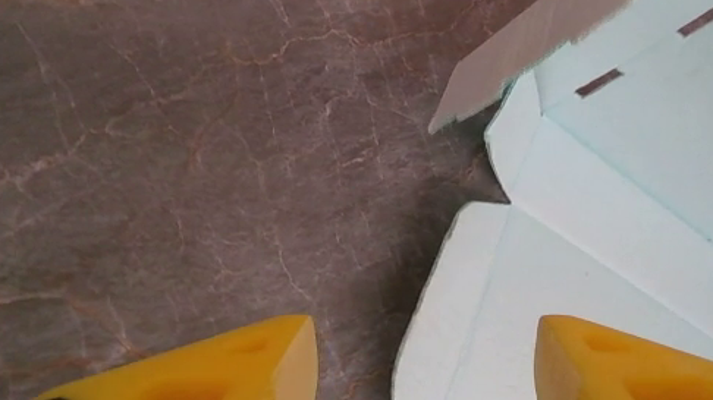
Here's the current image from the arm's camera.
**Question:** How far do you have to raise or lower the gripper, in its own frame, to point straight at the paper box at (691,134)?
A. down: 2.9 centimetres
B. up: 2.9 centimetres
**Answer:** A

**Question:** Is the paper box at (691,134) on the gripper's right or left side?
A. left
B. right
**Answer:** B

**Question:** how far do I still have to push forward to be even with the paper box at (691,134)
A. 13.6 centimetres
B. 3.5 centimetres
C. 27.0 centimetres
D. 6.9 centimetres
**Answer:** A

